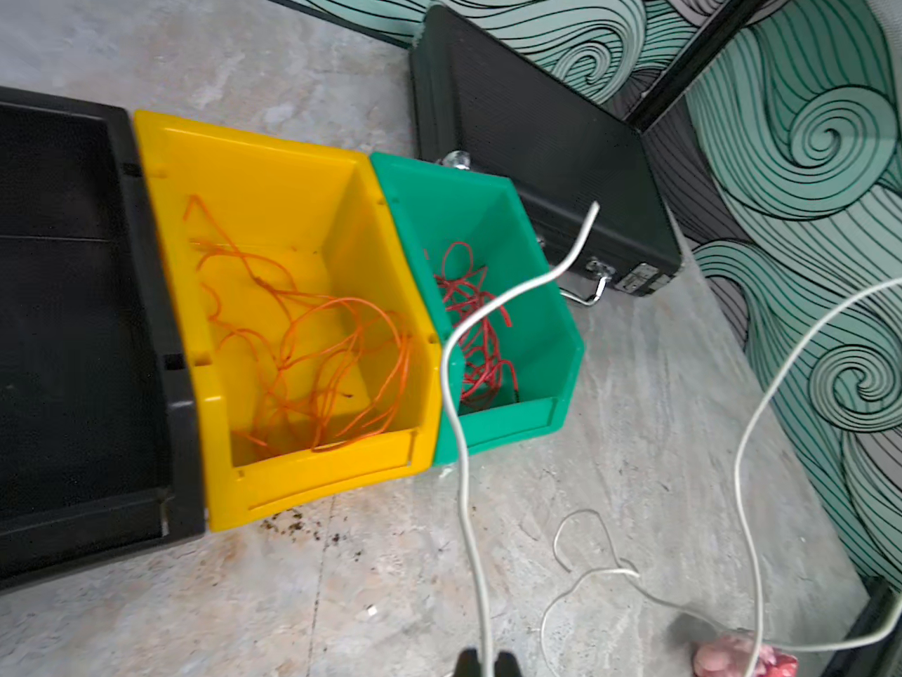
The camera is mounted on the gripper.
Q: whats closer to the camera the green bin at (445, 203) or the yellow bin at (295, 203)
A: yellow bin
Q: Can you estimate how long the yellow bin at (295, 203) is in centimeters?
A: 18.0
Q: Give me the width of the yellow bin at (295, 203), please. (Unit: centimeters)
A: 11.9
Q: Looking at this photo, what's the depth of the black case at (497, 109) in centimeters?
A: 42.6
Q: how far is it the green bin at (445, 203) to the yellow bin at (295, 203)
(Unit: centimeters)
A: 10.6
